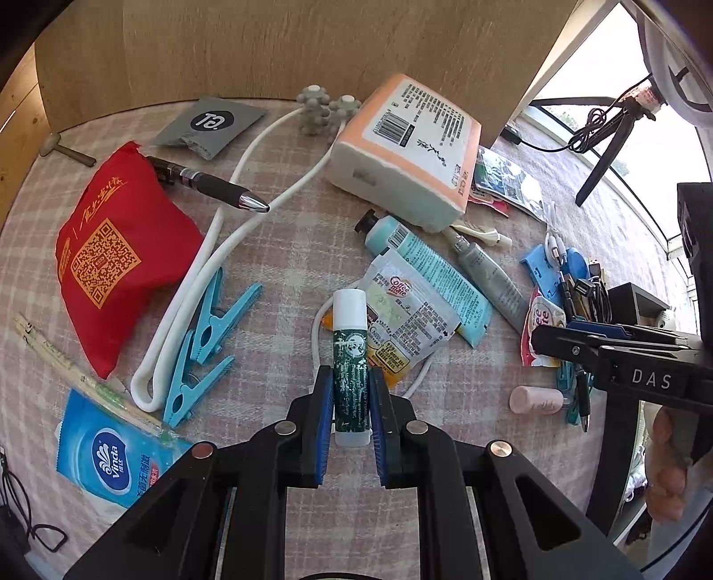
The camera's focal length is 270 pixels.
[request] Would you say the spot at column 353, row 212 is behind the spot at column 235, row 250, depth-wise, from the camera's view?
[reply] yes
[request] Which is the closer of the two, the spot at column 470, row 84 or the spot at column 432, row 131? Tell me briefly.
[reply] Going with the spot at column 432, row 131.
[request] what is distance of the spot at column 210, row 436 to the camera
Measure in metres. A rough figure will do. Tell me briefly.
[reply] Around 0.12 metres.
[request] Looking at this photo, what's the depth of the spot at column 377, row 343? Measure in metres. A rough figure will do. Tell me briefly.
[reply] Depth: 0.15 metres.
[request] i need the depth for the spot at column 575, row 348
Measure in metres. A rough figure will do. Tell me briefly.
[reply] 0.14 metres, roughly.
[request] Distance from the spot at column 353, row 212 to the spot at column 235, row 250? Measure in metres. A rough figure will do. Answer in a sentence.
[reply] It's about 0.08 metres.
